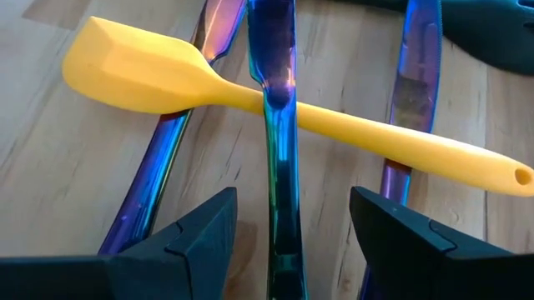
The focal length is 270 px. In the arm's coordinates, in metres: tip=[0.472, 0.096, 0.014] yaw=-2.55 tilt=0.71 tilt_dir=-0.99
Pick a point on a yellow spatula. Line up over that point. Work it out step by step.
Yellow spatula: at (136, 69)
Going straight down, the gripper lands at: (298, 196)
Offset right in the image ≈ -0.067 m
Offset up in the image ≈ 0.050 m
Image right, in the arm's axes = (cos(yaw), sin(yaw)) = (cos(-2.55), sin(-2.55)) = (-0.830, -0.558)
Image up, in the arm's axes = (-sin(yaw), cos(yaw)) = (0.558, -0.830)
Move = offset right · image right + offset up · image up = -0.067 · (-0.830, -0.558) + 0.050 · (0.558, -0.830) = (0.084, -0.004) m
New position = tip + move = (0.472, 0.096) + (0.084, -0.004) = (0.556, 0.092) m
Distance to move = √(0.084² + (-0.004)²) = 0.084 m
Lined up already (within 0.02 m)? 0.084 ≥ 0.02, so no
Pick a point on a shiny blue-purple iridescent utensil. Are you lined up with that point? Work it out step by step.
Shiny blue-purple iridescent utensil: at (223, 12)
Going straight down, the gripper lands at: (298, 196)
Offset right in the image ≈ -0.035 m
Offset up in the image ≈ 0.091 m
Image right, in the arm's axes = (cos(yaw), sin(yaw)) = (cos(-2.55), sin(-2.55)) = (-0.830, -0.558)
Image up, in the arm's axes = (-sin(yaw), cos(yaw)) = (0.558, -0.830)
Move = offset right · image right + offset up · image up = -0.035 · (-0.830, -0.558) + 0.091 · (0.558, -0.830) = (0.080, -0.056) m
New position = tip + move = (0.472, 0.096) + (0.080, -0.056) = (0.552, 0.040) m
Distance to move = √(0.080² + (-0.056)²) = 0.098 m
Lined up (within 0.02 m)? 0.098 ≥ 0.02, so no
